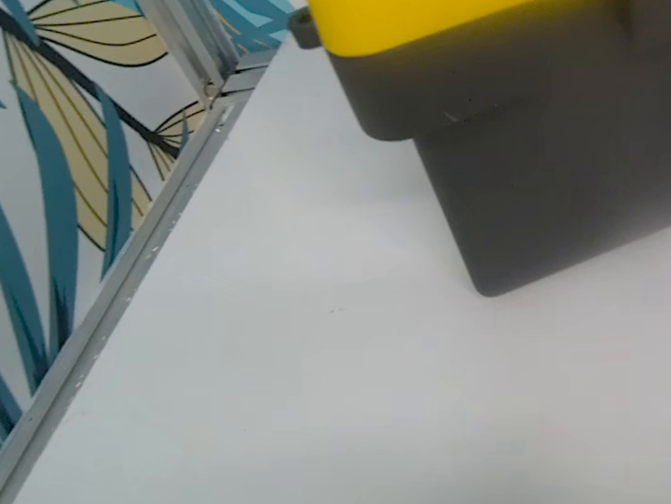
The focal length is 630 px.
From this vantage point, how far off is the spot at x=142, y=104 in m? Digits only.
0.534

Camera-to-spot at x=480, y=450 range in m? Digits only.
0.231

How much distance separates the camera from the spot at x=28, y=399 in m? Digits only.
0.432

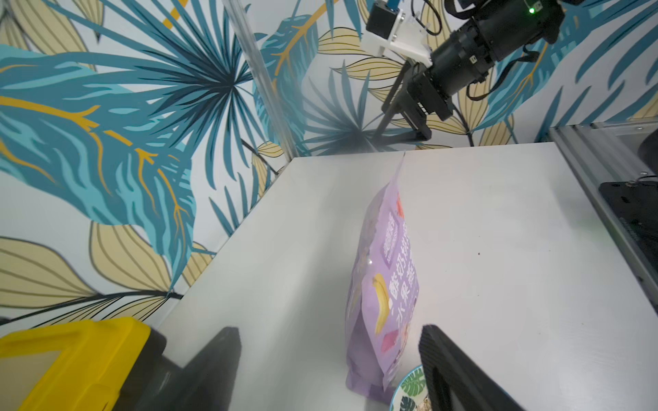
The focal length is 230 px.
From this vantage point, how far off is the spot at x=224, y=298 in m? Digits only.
0.448

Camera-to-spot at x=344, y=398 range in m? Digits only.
0.284

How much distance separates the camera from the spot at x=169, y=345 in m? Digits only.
0.404

